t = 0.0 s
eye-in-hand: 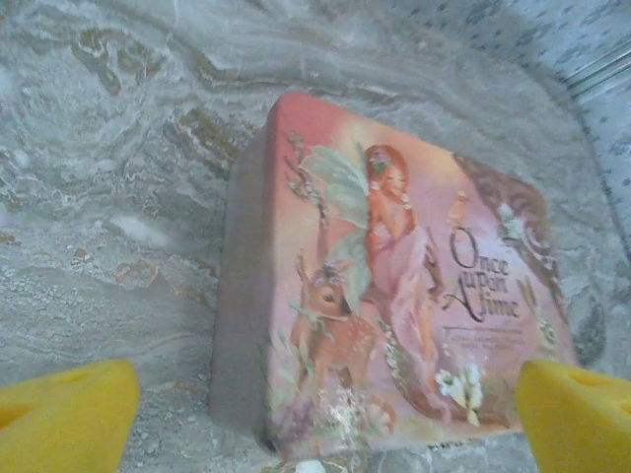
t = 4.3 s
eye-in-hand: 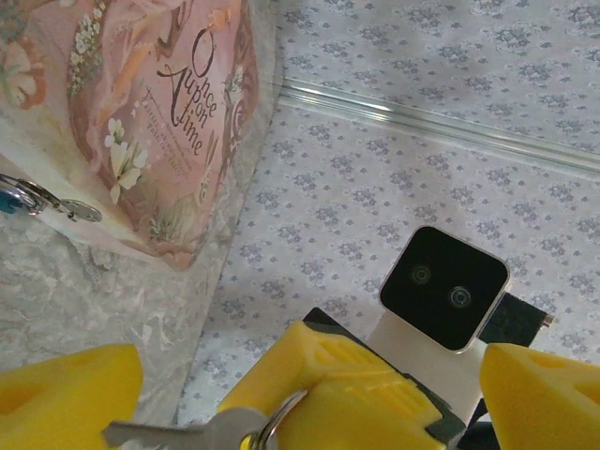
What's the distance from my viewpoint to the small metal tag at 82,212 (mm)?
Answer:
I'd say 163 millimetres.
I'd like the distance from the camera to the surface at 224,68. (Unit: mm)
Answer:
242 millimetres or so.
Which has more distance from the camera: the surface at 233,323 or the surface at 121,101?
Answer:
Probably the surface at 233,323.
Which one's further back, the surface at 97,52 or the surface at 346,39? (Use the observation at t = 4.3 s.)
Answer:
The surface at 346,39 is deeper.
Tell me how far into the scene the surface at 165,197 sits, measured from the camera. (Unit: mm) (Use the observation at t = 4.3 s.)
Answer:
Around 213 millimetres.
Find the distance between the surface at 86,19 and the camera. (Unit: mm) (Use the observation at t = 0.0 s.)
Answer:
Looks like 244 millimetres.
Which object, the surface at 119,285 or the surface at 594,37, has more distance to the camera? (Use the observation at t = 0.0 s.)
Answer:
The surface at 594,37 lies farther out.
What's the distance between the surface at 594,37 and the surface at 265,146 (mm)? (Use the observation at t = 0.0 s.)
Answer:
Around 576 millimetres, point to point.
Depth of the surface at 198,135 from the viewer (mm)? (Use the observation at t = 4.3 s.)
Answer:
Close to 233 millimetres.
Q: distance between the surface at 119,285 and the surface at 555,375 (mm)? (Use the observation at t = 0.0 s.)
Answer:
Roughly 208 millimetres in a straight line.
